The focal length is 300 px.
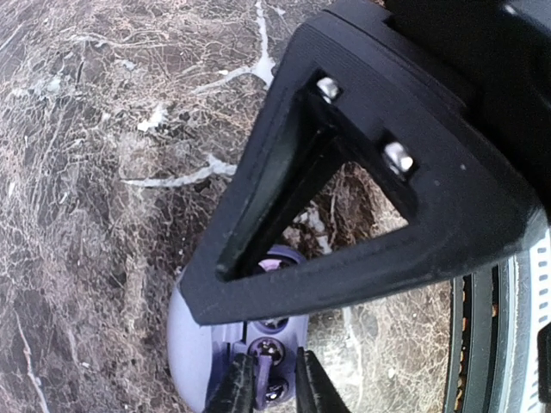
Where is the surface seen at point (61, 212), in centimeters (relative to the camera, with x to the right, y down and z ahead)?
(-10.6, 0.3, 12.6)

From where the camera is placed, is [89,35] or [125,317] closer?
[125,317]

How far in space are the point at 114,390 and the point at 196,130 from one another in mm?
138

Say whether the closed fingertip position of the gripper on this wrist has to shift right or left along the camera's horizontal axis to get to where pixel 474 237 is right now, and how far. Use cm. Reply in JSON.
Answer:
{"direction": "right", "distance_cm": 2.7}

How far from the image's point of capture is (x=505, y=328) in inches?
5.71

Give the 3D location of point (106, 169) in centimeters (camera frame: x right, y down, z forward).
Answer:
(-8.2, -1.9, 13.4)

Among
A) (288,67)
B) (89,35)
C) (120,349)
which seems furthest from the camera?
(89,35)

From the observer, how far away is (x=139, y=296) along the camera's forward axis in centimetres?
12.4

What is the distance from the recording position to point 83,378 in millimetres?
109

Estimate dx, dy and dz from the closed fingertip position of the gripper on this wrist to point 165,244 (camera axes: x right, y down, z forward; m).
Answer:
(-0.050, -0.037, 0.039)

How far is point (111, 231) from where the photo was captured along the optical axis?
128 millimetres

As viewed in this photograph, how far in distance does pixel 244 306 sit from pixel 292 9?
19.8cm

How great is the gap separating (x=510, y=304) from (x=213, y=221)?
20.6cm

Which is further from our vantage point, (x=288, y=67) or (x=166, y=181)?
(x=166, y=181)

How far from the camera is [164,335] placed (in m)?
0.122

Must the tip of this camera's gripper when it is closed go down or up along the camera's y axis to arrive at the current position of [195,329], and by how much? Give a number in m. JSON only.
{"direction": "up", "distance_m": 0.019}

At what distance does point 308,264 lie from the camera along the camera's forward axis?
55 millimetres

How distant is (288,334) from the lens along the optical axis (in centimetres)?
9.6

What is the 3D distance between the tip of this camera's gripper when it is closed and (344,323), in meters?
0.055

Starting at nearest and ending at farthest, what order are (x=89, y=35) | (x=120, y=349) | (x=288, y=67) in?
1. (x=288, y=67)
2. (x=120, y=349)
3. (x=89, y=35)

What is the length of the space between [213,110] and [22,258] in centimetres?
13.2

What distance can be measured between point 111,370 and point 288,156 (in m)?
0.128

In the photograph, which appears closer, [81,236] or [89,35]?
[81,236]

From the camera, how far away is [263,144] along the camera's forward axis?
0.216ft

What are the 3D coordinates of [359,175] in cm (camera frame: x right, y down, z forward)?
(4.9, -1.8, 15.2)

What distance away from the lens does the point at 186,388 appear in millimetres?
80

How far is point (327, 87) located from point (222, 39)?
0.140 metres
